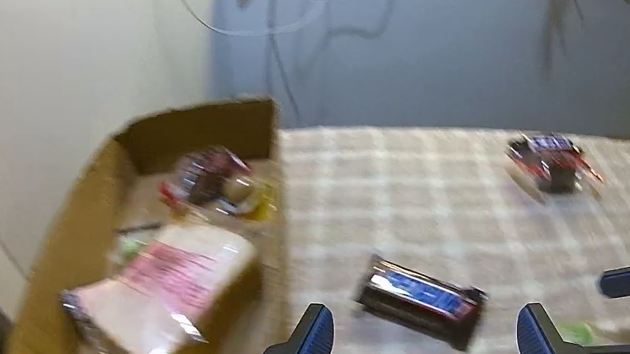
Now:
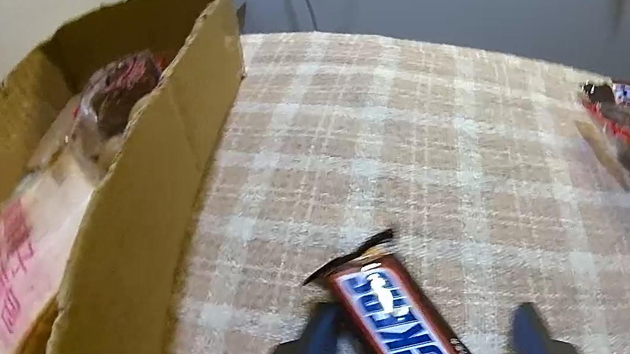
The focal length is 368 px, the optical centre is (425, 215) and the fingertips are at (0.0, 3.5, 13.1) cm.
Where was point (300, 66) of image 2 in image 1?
[321, 154]
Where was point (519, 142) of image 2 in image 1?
[469, 187]
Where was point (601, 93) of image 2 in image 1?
[521, 146]
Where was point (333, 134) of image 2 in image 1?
[357, 195]
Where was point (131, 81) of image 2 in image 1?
[216, 166]
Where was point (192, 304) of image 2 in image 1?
[294, 295]
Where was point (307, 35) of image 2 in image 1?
[319, 131]
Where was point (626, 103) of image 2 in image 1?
[538, 149]
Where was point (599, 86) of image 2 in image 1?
[519, 141]
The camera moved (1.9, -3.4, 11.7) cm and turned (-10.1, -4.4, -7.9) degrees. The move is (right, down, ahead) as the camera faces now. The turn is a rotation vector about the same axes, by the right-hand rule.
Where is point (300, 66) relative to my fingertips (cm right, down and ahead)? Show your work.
Same point in image 1: (321, 154)
Lens distortion: too large to triangulate
Depth ≈ 20.5 cm
Right of the camera ≈ -7.8 cm
Down from the camera ≈ -9.2 cm
From the fingertips = (right, down, depth) − fingertips = (-7.8, -9.2, 20.5) − (0.0, 3.5, 13.1) = (-7.8, -12.7, 7.4) cm
Would closing now pinch that exact spot? no
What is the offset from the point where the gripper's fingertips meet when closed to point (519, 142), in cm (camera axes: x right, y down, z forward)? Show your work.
Same point in image 1: (469, 187)
Lens distortion: too large to triangulate
Depth ≈ 19.0 cm
Right of the camera ≈ 5.0 cm
Down from the camera ≈ -3.9 cm
From the fingertips = (right, down, depth) − fingertips = (5.0, -3.9, 19.0) − (0.0, 3.5, 13.1) = (5.0, -7.4, 5.9) cm
Would closing now pinch that exact spot? no
